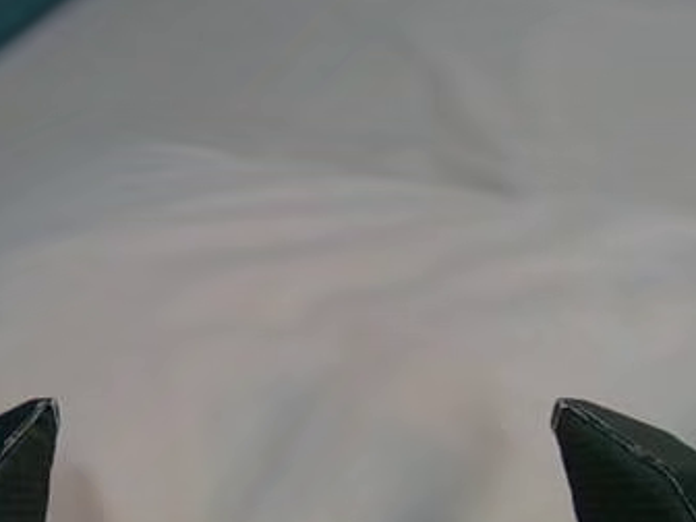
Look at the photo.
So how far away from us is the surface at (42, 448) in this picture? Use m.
0.102 m
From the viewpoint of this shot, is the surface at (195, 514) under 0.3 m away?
yes
